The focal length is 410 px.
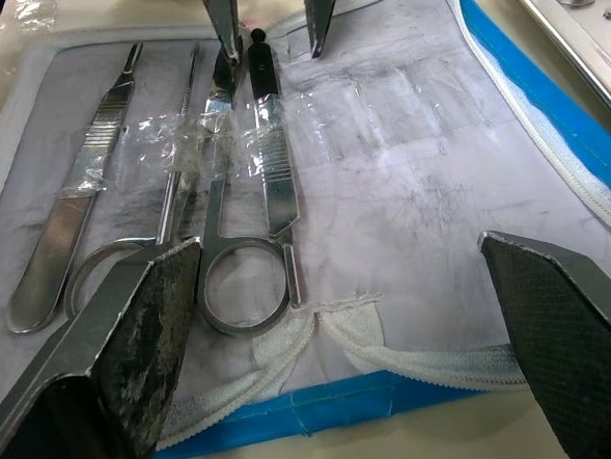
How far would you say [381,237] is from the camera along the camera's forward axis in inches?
4.14

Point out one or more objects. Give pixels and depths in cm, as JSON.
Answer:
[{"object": "instruments", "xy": [216, 203], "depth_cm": 11.3}]

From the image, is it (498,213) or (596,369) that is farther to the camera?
(498,213)

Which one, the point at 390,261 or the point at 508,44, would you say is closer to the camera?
the point at 390,261

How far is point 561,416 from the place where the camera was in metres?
0.070

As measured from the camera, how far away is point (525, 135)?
0.120 m

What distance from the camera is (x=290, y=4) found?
0.591 ft

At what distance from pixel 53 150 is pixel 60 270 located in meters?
0.047

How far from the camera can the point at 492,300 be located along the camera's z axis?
0.311 feet

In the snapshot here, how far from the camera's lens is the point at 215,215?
0.111 metres

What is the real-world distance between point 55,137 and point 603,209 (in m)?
0.161

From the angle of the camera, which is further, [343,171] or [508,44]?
[508,44]

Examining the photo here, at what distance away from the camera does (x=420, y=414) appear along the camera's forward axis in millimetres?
84

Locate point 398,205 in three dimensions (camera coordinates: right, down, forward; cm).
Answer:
(2.5, -0.7, 11.0)

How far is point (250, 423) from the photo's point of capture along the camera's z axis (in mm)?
83

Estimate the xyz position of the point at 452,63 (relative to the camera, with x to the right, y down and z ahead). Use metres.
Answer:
(0.052, -0.058, 0.141)

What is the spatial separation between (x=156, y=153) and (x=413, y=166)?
0.254ft

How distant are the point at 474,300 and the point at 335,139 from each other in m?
0.061
